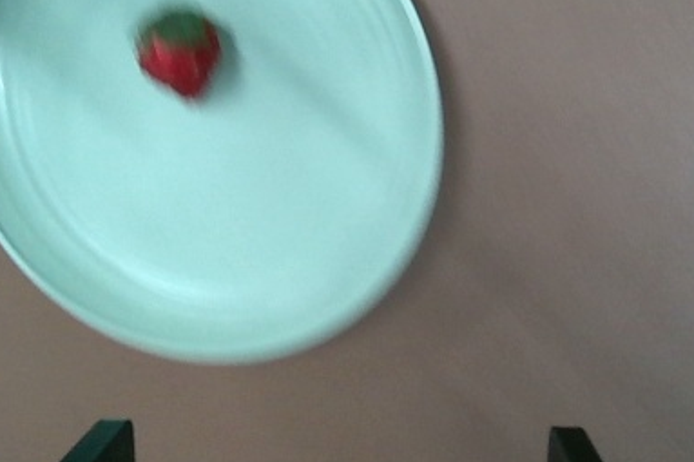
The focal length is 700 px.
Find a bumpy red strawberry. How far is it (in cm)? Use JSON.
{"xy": [182, 38], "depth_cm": 25.9}
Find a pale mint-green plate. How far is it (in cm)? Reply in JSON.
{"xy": [229, 227], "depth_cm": 29.7}
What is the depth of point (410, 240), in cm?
27.7
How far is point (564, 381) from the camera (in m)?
0.303
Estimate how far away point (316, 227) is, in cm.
29.1
